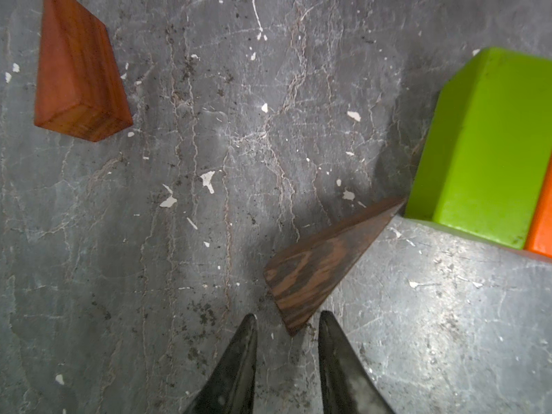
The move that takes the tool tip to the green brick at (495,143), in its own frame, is 2.8 in right, 2.7 in up and 0.6 in forward.
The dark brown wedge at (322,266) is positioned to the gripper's right.
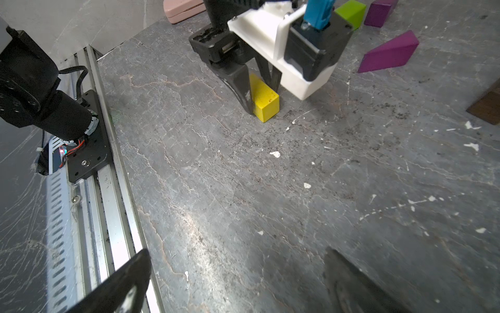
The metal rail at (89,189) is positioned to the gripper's left.
